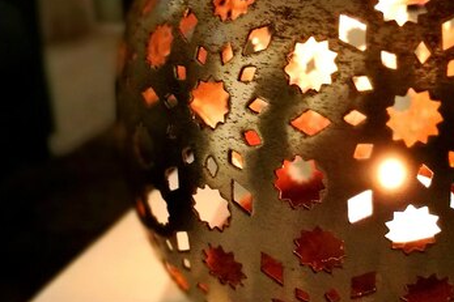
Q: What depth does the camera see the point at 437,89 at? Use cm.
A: The depth is 35.8 cm.
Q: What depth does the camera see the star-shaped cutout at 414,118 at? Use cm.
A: The depth is 36.0 cm.
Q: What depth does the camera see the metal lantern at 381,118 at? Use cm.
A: The depth is 35.9 cm.
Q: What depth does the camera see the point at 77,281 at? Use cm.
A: The depth is 51.7 cm.
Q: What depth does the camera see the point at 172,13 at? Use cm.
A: The depth is 39.6 cm.
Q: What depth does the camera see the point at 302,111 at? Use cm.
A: The depth is 36.4 cm.
